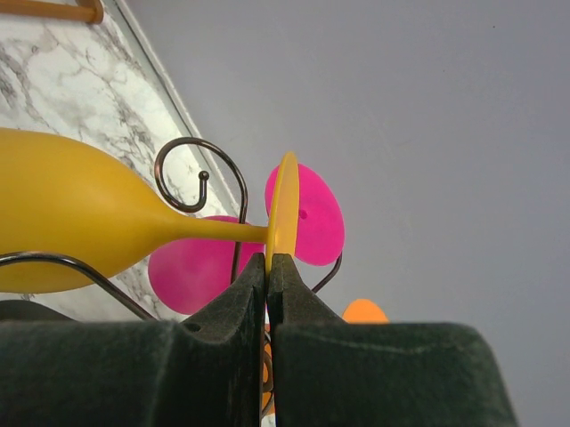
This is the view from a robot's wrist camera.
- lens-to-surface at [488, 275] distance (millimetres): 494
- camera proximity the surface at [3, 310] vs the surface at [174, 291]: surface at [174, 291]
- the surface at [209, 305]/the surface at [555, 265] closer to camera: surface at [209, 305]
